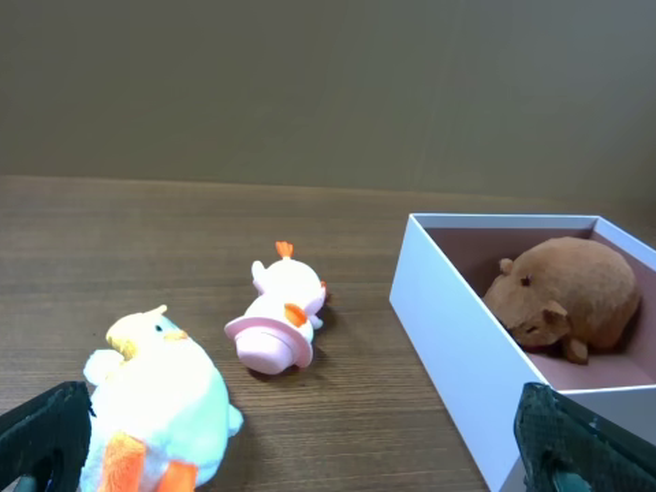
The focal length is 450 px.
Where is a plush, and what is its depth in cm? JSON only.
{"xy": [565, 290], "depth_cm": 32.6}
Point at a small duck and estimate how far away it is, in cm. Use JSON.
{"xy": [278, 319], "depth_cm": 29.8}
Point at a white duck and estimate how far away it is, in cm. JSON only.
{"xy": [161, 397], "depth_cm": 21.6}
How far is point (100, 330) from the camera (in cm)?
34.7
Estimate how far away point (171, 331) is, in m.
0.295
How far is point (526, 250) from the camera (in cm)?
37.3
